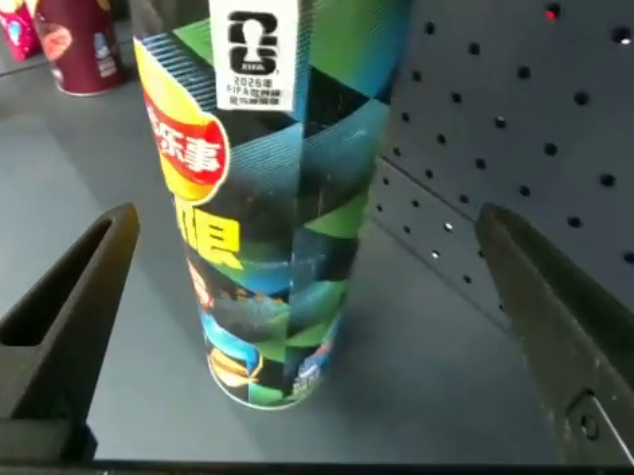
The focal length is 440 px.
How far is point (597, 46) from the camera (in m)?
0.171
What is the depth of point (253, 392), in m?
0.211
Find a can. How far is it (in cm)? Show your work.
Position in the image: (74, 24)
Endpoints: (44, 47), (113, 31)
Size in pixels = √((113 − 44)² + (47 − 31)²) = 71 px
Physical size ≈ 5.9 cm
Depth = focal length × physical size ÷ size in pixels = 440 × 5.9 ÷ 71 = 36.6 cm
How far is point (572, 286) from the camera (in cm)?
8.8
